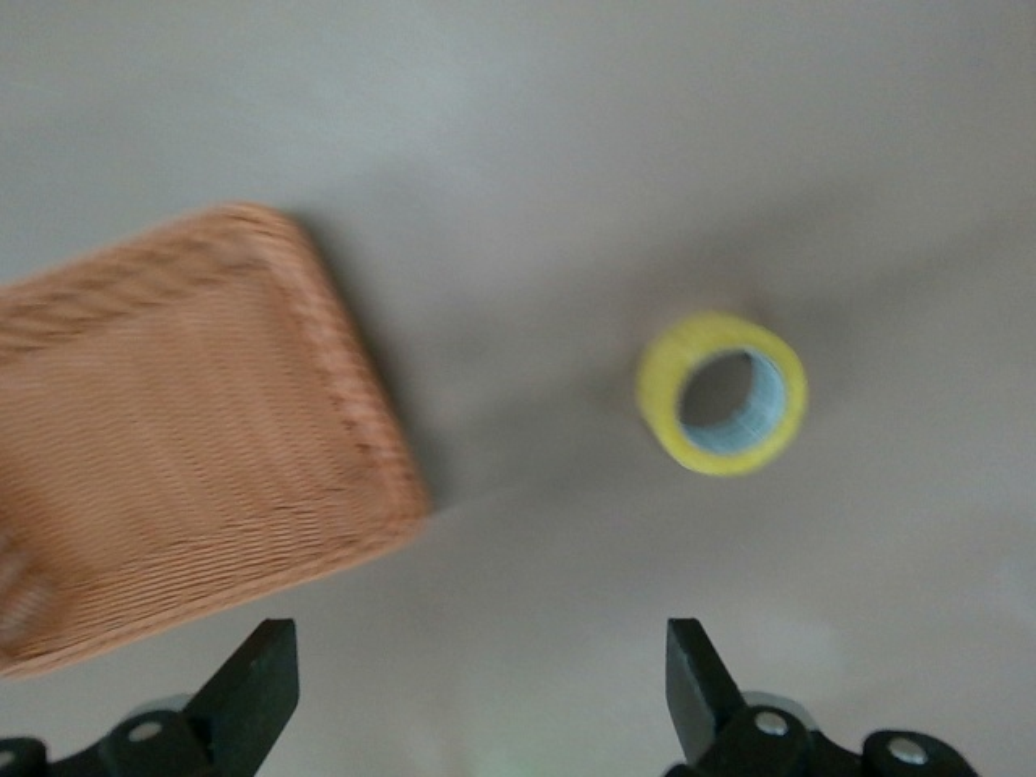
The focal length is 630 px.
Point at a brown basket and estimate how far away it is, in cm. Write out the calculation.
Position in the image: (365, 407)
Endpoints: (98, 253), (222, 607)
Size in the image = √((222 − 98)² + (607 − 253)²) = 375 px
Real size ≈ 24.4 cm
Distance = focal length × real size ÷ size in the image = 630 × 24.4 ÷ 375 = 41.0 cm
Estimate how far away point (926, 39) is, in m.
0.409
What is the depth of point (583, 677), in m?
0.557
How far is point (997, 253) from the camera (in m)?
0.460
